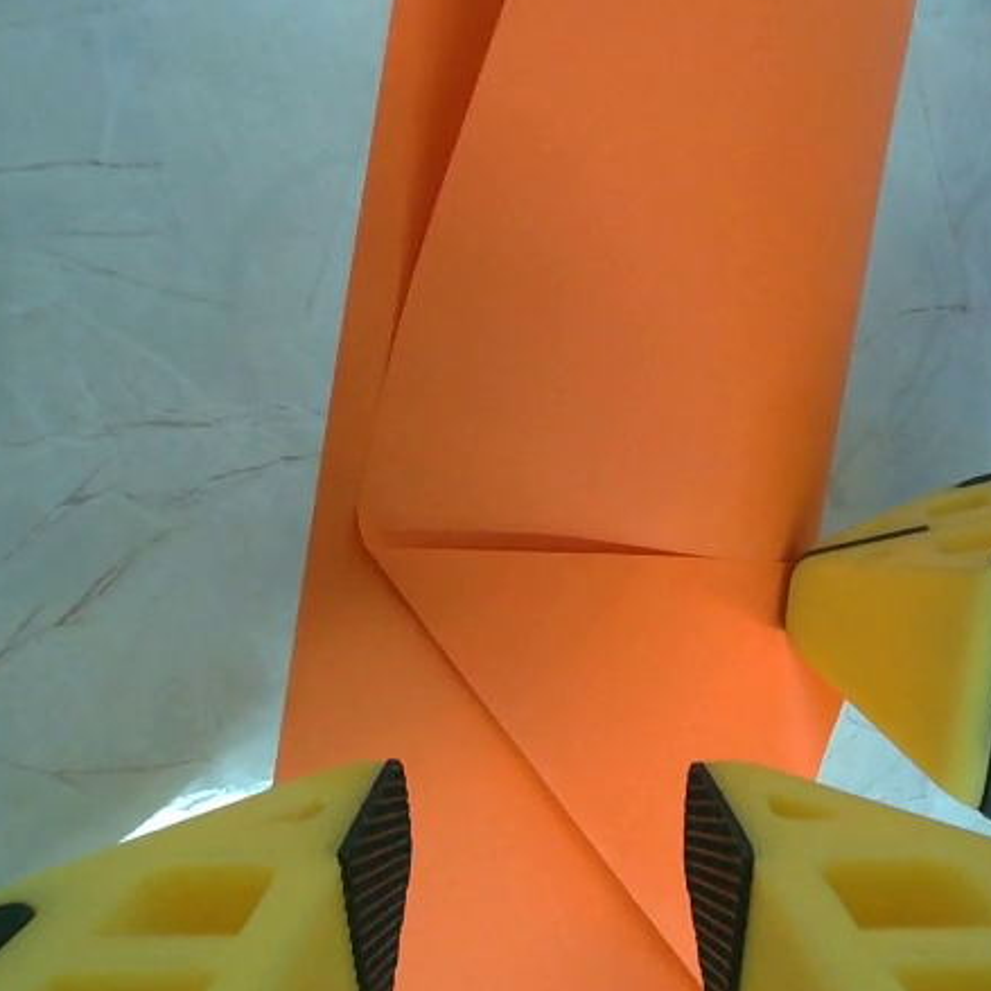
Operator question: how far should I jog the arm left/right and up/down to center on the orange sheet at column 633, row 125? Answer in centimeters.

1.3 centimetres to the right, then 6.2 centimetres up

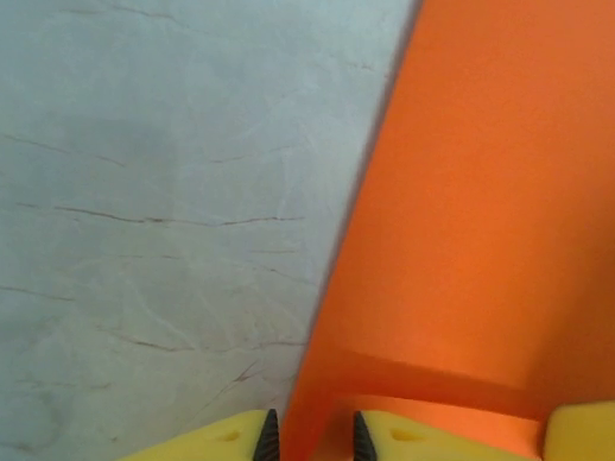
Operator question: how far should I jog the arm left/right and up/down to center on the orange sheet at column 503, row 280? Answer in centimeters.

4.9 centimetres to the right, then 1.4 centimetres up

